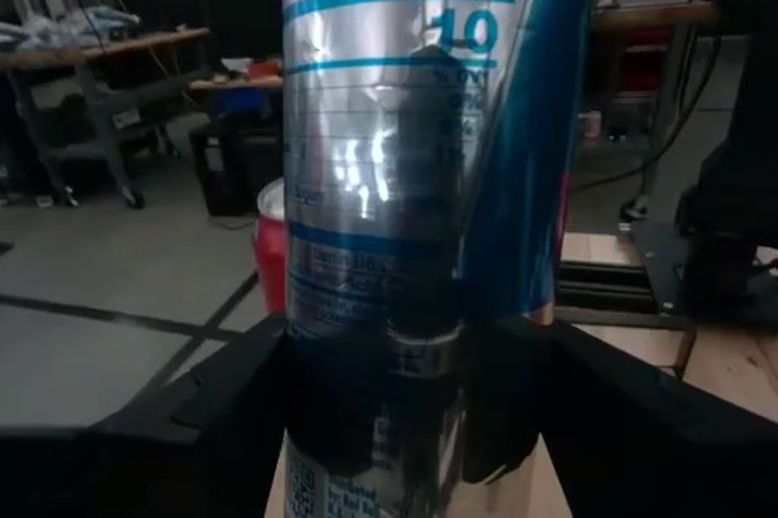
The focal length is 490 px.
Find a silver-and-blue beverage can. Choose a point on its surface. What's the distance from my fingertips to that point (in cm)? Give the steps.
Where the fingertips would meet: pixel (410, 337), depth ≈ 11.0 cm
Silver-and-blue beverage can: pixel (427, 71), depth ≈ 6.5 cm
Forward = object depth − fingertip depth = 6.5 − 11.0 = -4.5 cm
Right of the fingertips ≈ -0.2 cm
Down from the fingertips ≈ -4.3 cm
Distance = √(forward² + right² + down²) = √((-4.5)² + (-0.2)² + (-4.3)²) = 6.2 cm
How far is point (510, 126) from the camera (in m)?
0.067
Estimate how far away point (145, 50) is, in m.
3.263
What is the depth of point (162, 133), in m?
3.653
